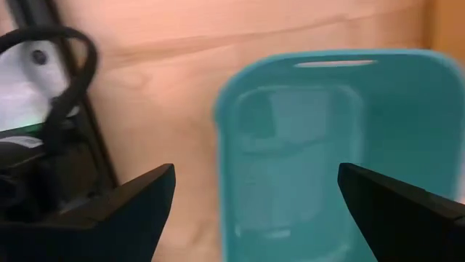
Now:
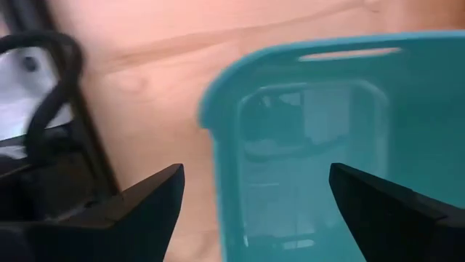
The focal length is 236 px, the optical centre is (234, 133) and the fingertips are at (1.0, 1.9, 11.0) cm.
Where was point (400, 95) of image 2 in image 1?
[374, 100]
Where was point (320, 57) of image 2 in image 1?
[312, 65]
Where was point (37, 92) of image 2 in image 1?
[45, 85]
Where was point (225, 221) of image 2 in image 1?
[225, 212]
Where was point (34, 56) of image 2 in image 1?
[43, 50]
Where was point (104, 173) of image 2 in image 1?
[106, 164]
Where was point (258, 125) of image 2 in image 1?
[251, 123]
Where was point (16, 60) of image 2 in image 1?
[24, 53]
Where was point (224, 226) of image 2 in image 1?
[225, 217]
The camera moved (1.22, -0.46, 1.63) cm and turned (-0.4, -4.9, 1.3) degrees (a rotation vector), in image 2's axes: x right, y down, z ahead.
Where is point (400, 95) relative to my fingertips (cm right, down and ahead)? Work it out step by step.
Same point in image 1: (374, 100)
Lens distortion: small
Without the rotation = (374, 100) rotated by (0.4, 4.9, -1.3) degrees = (402, 93)
Disparity in x = 402 - 400 = 2 px, too small to triangulate
Estimated depth ≈ 16.5 cm
Right of the camera ≈ 11.8 cm
Down from the camera ≈ -2.7 cm
Offset = (right, down, depth) - fingertips = (11.8, -2.7, 16.5) - (1.0, 1.9, 11.0) = (10.8, -4.6, 5.5) cm
Between the fingers? no
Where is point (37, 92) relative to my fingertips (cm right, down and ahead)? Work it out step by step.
Same point in image 1: (45, 85)
Lens distortion: small
Without the rotation = (45, 85) rotated by (0.4, 4.9, -1.3) degrees = (75, 90)
Disparity in x = 75 - 37 = 38 px
Pixels from centre = 75 - 234 = -159 px
Depth = (focal length × move right - pixels from centre × move ahead) / disparity = (236 × 1.22 - (-159) × 1.63) / 38 = (287.92 - (-259.17)) / 38 = 547.09 / 38 = 14.4 cm
Right of the camera ≈ -12.2 cm
Down from the camera ≈ -2.5 cm
Offset = (right, down, depth) - fingertips = (-12.2, -2.5, 14.4) - (1.0, 1.9, 11.0) = (-13.2, -4.4, 3.4) cm
Between the fingers? no
